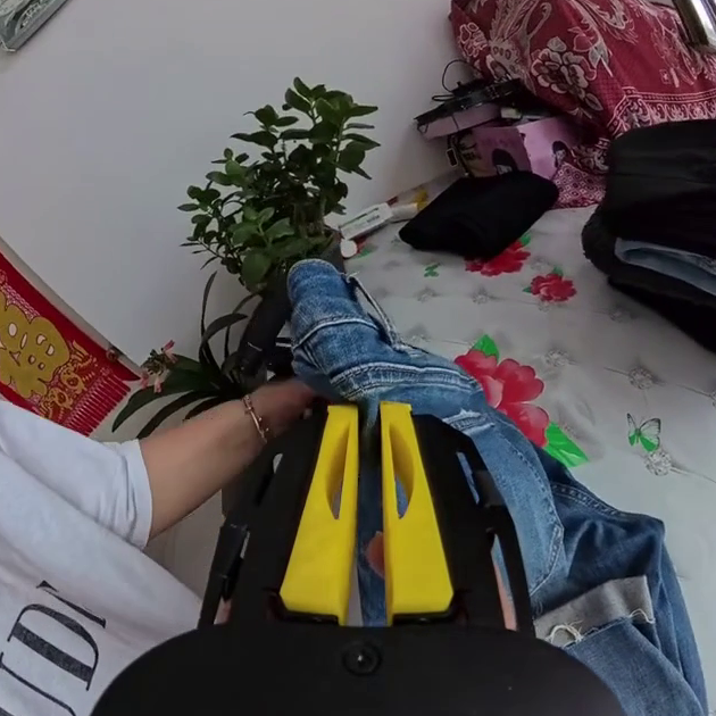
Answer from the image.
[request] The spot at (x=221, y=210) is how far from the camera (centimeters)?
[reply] The camera sees the spot at (x=221, y=210) at a depth of 59.3 centimeters.
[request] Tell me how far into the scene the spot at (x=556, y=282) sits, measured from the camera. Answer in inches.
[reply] The range from the camera to the spot at (x=556, y=282) is 20.7 inches.
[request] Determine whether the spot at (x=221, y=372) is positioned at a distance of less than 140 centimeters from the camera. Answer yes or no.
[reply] yes
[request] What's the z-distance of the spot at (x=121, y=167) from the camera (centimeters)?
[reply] Seen from the camera, the spot at (x=121, y=167) lies at a depth of 75.4 centimeters.
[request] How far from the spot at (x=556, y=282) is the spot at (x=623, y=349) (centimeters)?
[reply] A string stretched from the spot at (x=623, y=349) to the spot at (x=556, y=282) would measure 19.4 centimeters.
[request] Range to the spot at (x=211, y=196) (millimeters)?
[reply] The spot at (x=211, y=196) sits 555 millimeters from the camera.
